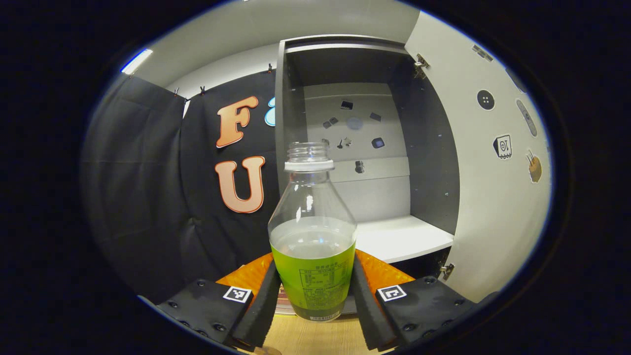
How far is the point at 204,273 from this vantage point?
2.052 ft

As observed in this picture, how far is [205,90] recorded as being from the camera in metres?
0.795

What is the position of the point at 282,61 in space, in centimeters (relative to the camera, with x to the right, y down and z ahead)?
(-7.0, -29.3, 24.7)

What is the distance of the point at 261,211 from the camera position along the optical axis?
71.9 centimetres

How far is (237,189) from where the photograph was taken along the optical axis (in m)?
0.731

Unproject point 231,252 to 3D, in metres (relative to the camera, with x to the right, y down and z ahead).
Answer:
(-0.510, 0.513, 0.776)

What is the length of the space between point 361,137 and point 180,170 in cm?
102.7

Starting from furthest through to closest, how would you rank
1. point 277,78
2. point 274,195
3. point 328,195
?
point 274,195
point 277,78
point 328,195

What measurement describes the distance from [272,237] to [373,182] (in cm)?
46.7

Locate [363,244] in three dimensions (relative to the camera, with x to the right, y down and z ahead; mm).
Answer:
(114, 174, 330)

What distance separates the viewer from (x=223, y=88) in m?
0.790

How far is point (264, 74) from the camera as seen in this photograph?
771 mm

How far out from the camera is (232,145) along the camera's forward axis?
74.1cm

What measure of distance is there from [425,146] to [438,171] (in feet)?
0.315

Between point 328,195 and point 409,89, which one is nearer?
point 328,195

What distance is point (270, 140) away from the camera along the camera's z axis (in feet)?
2.354

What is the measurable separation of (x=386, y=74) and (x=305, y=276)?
672 mm

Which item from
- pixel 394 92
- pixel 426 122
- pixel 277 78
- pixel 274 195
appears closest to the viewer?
pixel 277 78

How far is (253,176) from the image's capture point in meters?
0.717

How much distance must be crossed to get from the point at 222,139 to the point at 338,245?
0.899m

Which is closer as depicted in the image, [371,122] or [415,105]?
[415,105]

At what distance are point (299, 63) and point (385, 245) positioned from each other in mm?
616
